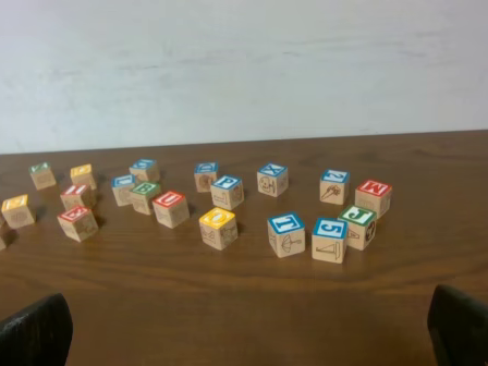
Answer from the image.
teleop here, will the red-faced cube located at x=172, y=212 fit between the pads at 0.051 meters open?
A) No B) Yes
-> B) Yes
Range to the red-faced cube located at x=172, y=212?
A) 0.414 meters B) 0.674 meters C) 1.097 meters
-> A) 0.414 meters
